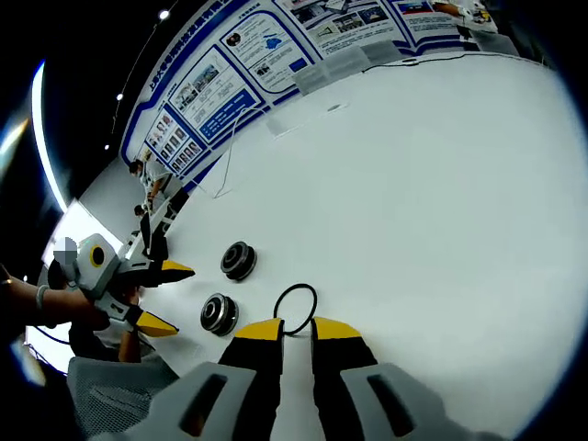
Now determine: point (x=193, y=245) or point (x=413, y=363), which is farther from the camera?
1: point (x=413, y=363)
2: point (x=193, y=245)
2
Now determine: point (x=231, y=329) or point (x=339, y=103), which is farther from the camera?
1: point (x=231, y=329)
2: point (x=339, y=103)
2
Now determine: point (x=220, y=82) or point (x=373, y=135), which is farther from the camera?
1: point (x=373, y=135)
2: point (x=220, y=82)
2
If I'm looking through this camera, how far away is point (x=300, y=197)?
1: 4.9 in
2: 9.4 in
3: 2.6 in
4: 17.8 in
2
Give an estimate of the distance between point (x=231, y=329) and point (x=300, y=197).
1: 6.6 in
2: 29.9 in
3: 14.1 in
1
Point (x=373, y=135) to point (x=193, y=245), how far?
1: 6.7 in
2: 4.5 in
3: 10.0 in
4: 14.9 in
4
